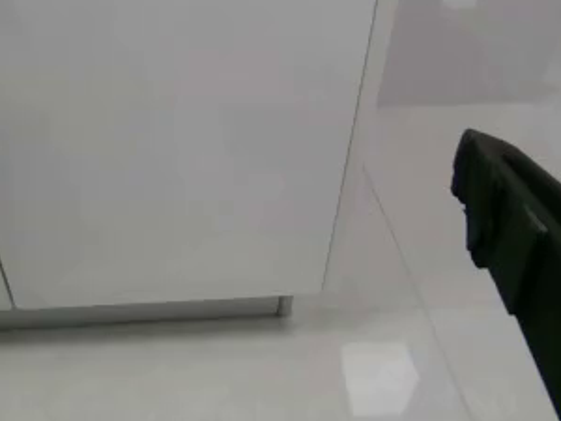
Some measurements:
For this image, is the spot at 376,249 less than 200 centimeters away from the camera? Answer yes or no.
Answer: Yes
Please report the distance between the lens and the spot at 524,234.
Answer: 10.5 centimeters
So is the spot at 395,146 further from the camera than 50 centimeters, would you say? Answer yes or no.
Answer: Yes
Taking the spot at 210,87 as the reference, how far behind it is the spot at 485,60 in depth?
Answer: 71.5 centimeters
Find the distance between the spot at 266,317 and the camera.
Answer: 85.3 centimeters
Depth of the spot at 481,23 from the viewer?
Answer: 122.0 centimeters
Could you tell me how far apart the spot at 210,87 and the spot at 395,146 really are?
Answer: 63.3 centimeters
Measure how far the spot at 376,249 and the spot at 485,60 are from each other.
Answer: 55.9 centimeters
